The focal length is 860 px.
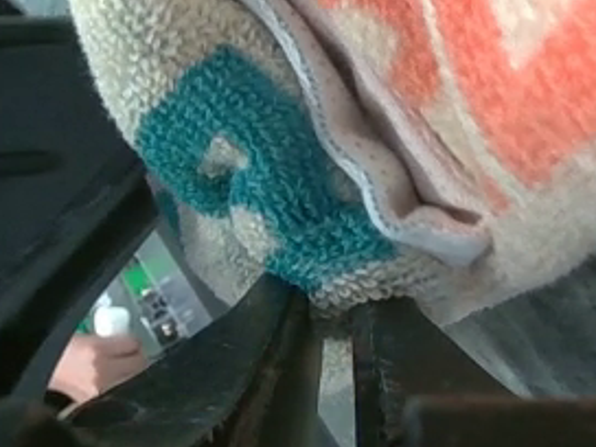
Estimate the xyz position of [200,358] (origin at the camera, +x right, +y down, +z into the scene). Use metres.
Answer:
(-0.010, 0.014, 0.093)

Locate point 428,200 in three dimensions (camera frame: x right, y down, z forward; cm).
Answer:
(1.7, -0.3, 11.1)

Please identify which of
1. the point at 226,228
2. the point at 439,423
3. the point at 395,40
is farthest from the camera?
the point at 226,228

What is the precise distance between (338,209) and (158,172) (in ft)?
0.092

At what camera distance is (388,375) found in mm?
84

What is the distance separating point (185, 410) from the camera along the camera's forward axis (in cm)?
7.7

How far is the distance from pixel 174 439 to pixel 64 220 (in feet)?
0.277

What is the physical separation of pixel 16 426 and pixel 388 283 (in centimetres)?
7.7

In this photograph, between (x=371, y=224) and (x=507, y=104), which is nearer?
(x=507, y=104)

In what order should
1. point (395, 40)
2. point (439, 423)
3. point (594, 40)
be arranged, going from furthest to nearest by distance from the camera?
point (395, 40) → point (594, 40) → point (439, 423)

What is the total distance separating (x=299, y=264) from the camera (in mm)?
119

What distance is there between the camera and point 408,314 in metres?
0.107

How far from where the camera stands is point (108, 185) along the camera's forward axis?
14.4 cm

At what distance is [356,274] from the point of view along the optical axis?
0.382ft

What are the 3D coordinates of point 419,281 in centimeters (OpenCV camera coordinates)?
(1.6, 0.8, 11.4)

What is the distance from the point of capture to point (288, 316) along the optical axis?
113 mm

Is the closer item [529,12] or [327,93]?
[529,12]

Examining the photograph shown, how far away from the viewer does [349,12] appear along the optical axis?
103 mm

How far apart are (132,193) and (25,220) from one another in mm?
18

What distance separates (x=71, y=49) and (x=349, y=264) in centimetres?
6.3

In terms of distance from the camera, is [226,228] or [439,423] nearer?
[439,423]

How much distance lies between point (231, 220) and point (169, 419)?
0.054 metres

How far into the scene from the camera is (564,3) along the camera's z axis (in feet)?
0.233
